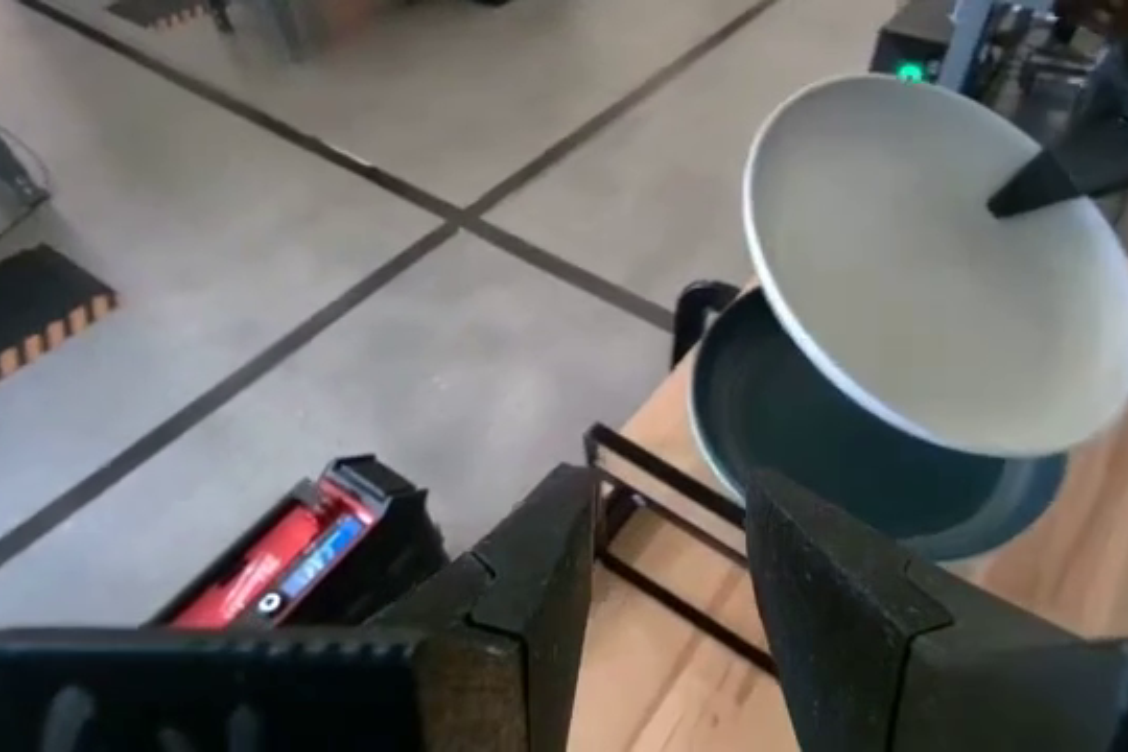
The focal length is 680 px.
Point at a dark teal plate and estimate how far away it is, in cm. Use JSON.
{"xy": [949, 500], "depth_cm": 34.8}
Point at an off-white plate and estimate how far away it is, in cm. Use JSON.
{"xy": [961, 312], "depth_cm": 32.4}
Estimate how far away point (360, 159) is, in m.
2.519
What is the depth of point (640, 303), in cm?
198.6
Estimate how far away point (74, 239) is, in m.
2.242
